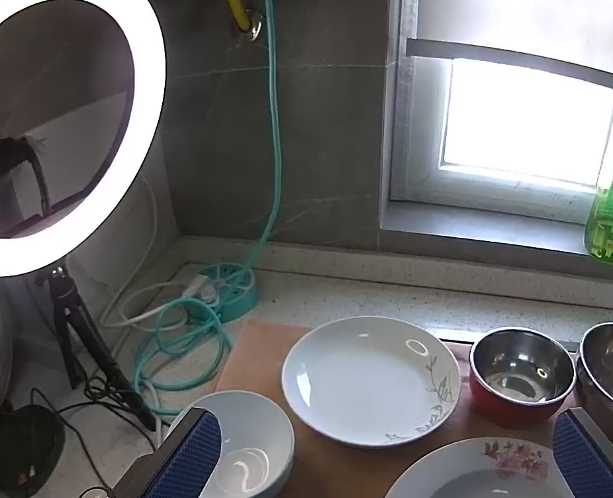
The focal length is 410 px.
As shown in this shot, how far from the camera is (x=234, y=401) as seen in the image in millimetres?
332

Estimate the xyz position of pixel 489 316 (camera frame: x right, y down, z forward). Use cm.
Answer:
(25.7, 9.4, 52.6)

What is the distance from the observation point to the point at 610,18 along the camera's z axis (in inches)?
15.07

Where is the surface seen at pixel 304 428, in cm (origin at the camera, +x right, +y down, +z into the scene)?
(-0.6, 16.8, 36.0)

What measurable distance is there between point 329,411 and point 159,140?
483 millimetres

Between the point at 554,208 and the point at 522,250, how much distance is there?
0.14 m

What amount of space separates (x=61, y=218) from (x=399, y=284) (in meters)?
0.47

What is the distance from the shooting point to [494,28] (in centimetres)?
45.6

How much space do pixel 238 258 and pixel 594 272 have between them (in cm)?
56.8

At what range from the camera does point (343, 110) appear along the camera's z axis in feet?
1.69

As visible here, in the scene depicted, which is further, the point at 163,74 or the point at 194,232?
the point at 194,232

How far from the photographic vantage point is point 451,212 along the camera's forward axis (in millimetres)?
629

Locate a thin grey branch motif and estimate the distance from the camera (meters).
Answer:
(441, 389), 0.373 meters

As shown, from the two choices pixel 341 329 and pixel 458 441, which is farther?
pixel 341 329

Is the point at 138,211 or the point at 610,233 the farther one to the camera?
the point at 138,211

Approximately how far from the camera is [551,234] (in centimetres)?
55.4

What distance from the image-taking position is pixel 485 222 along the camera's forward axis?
0.59 meters

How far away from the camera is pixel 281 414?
312 mm
